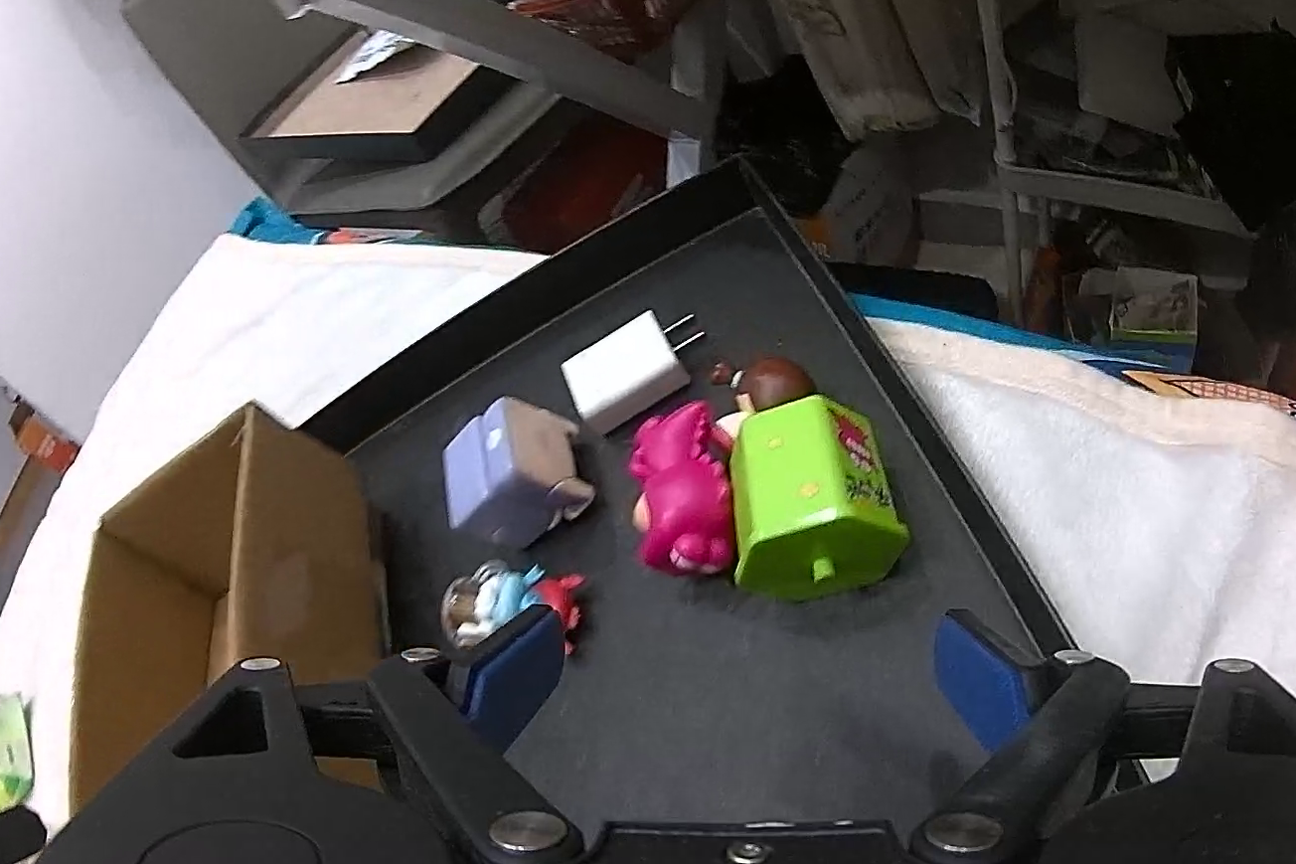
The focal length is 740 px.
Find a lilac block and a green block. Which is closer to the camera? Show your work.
Lilac block: pixel (504, 485), depth ≈ 27.0 cm
Green block: pixel (812, 510), depth ≈ 21.6 cm
Compare the depths: 21.6 < 27.0
Closer to the camera: green block
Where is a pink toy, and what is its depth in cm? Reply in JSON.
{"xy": [683, 505], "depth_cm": 25.2}
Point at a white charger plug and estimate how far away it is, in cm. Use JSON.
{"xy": [628, 376], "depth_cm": 30.7}
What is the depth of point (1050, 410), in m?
0.249
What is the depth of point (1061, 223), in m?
0.755
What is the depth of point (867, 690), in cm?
23.1
